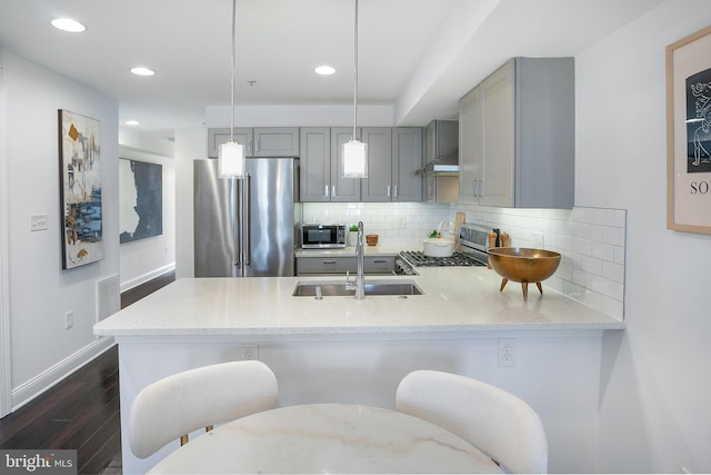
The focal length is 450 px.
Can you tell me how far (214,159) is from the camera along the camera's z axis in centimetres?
435

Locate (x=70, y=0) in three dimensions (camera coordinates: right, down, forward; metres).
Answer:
(-1.41, -1.17, 2.23)

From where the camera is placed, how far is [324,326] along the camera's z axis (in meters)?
1.84

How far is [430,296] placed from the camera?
7.79 feet

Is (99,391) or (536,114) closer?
(536,114)

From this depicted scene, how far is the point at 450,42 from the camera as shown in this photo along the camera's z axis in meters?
2.38

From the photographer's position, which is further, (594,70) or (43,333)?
(43,333)

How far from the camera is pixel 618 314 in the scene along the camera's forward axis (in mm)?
1940

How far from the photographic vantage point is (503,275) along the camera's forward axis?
7.41 feet

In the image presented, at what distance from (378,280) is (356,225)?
219 centimetres

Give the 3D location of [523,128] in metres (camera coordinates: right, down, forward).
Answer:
(0.86, -0.55, 2.29)

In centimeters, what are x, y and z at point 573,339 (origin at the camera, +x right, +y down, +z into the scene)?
(98, 46, 201)

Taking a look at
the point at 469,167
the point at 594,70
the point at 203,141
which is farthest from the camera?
the point at 203,141

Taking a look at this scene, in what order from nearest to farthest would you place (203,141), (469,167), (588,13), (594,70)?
(588,13) → (594,70) → (469,167) → (203,141)

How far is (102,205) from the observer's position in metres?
4.13

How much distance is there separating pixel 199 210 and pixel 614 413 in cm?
355

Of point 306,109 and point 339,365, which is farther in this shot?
point 306,109

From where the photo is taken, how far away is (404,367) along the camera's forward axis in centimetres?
201

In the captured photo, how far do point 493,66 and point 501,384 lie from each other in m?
1.62

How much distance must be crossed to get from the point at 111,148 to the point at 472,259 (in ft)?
11.5

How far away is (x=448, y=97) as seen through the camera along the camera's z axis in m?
3.18

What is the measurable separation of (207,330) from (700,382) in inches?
69.4

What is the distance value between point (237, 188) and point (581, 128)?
2.94 meters
